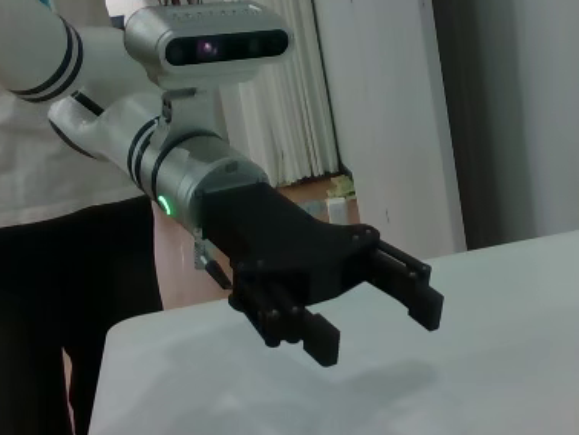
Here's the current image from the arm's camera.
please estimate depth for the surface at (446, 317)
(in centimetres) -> 73 centimetres.
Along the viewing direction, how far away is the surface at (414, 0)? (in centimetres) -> 175 centimetres.
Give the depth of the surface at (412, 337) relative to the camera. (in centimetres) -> 70 centimetres.
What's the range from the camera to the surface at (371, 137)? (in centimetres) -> 233 centimetres.
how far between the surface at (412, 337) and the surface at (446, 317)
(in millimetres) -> 42 millimetres.
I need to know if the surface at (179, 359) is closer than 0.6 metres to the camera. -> No.
